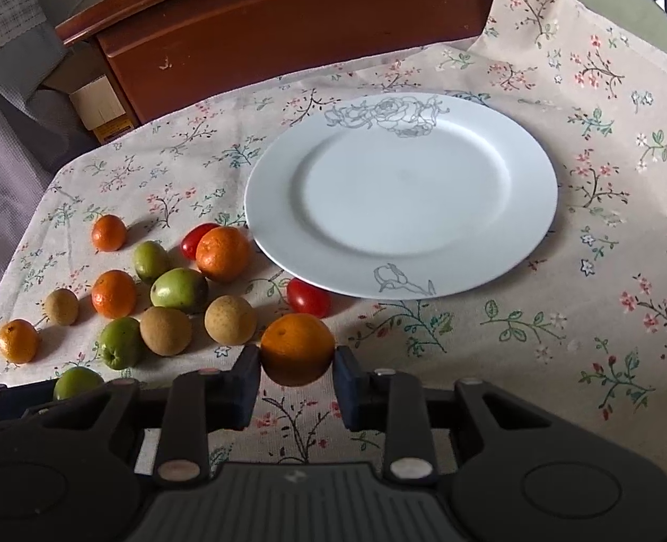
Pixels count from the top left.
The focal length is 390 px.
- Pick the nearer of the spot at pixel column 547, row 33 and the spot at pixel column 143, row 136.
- The spot at pixel column 547, row 33, by the look of it.
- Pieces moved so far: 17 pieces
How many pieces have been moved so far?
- 17 pieces
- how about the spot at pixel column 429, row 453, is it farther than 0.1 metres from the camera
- No
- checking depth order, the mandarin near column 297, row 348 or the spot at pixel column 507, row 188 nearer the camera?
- I'd say the mandarin near column 297, row 348.
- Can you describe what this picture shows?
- A black gripper holds an orange fruit over a table with a floral cloth, where a white plate sits next to a scattering of small orange, green, brown and red fruits or vegetables.
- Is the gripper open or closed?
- Closed around an orange fruit
